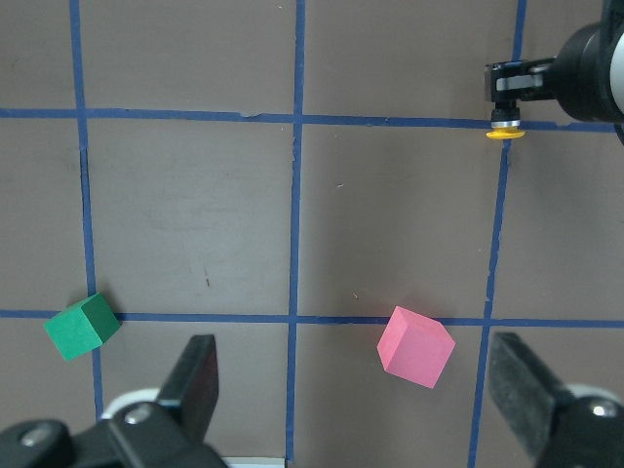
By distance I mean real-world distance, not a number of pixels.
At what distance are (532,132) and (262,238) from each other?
1.088ft

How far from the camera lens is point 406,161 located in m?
0.519

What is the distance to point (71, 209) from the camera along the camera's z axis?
519 mm

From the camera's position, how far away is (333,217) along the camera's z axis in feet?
1.738

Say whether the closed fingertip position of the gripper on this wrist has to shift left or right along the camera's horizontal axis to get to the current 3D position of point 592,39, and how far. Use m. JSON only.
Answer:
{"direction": "right", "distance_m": 0.180}

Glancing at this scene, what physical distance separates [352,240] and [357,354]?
144 mm

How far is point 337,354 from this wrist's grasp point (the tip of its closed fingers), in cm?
41.8

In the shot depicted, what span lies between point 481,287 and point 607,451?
48.9 centimetres

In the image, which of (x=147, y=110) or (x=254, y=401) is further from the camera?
(x=254, y=401)

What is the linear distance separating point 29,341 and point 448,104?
56.6cm

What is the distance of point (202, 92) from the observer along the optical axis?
1.638ft

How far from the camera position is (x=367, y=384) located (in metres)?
0.570

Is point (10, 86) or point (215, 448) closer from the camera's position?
point (10, 86)

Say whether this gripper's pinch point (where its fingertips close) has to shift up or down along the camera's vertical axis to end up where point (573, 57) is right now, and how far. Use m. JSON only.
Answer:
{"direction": "up", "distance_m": 0.167}

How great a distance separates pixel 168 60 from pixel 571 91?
39.2cm

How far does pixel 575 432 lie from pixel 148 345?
0.539 m

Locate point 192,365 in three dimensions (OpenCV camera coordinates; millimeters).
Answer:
(-34, 35, 122)

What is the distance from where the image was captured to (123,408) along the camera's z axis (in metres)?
0.100

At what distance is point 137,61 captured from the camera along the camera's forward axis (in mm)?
491

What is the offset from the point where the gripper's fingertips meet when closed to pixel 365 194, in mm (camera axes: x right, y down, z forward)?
(41, -82, 366)

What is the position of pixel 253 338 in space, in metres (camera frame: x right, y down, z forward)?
(-0.081, 0.129, 0.555)

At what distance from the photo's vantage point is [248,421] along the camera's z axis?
0.576 m

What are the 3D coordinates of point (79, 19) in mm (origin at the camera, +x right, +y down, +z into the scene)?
(-255, -227, 482)

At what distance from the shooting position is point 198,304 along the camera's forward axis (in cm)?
54.5

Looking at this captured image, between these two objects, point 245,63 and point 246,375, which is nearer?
point 245,63
